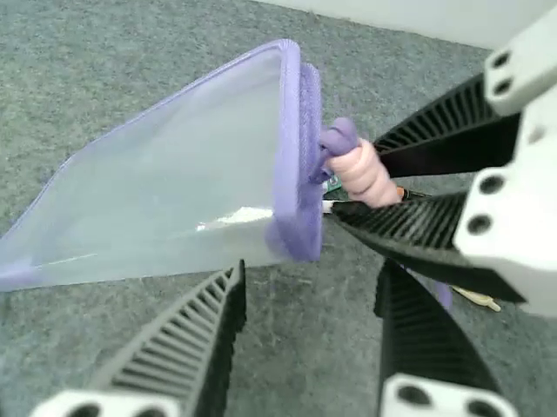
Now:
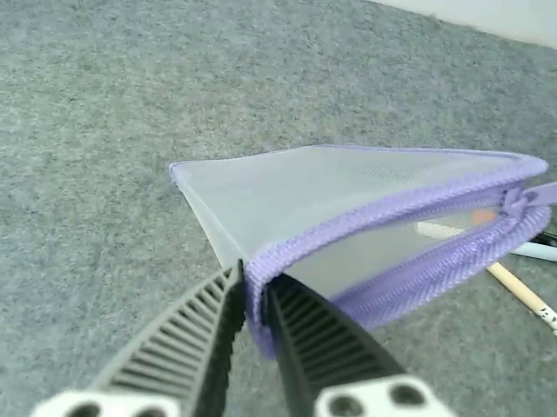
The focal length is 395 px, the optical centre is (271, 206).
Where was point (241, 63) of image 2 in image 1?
[130, 69]
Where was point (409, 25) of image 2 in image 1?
[290, 21]
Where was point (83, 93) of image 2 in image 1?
out of view
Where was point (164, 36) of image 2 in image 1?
[44, 48]
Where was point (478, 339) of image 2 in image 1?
hidden
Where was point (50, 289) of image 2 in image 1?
out of view
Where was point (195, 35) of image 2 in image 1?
[77, 44]
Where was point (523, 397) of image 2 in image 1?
hidden
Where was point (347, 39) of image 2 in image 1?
[234, 38]
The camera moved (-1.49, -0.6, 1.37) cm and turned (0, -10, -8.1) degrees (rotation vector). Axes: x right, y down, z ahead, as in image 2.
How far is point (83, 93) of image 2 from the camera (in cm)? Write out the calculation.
Same point in image 1: out of view, so can't triangulate
Estimated depth ~ 27.2 cm
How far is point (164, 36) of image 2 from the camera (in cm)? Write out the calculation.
Same point in image 1: (44, 48)
Lens distortion: small
Corrected for the turn = (44, 48) rotated by (0, 10, 8.1) degrees = (150, 36)
Parallax in x = 150 - 164 = -14 px
Pixels from centre = 150 - 271 = -121 px
Depth = (focal length * move right - pixels from centre * move ahead) / parallax = (395 * (-1.49) - (-121) * 1.37) / (-14) = (-588.55 - (-165.77)) / (-14) = -422.78 / (-14) = 30.2 cm
